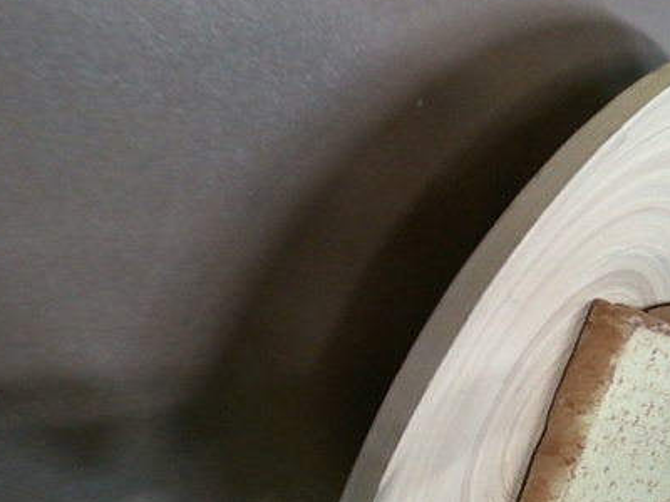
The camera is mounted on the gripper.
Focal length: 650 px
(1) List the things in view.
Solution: a round plate, a bread-like slice, a grey surface
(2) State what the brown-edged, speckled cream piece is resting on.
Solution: the pale round plate
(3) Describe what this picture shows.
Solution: A close-up of a pale, round plate-like object with swirled lines on a dark grey surface, with part of a brown-edged, cream-colored piece that looks like a slice of bread on it.
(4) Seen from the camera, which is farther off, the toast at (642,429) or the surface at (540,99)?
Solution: the toast at (642,429)
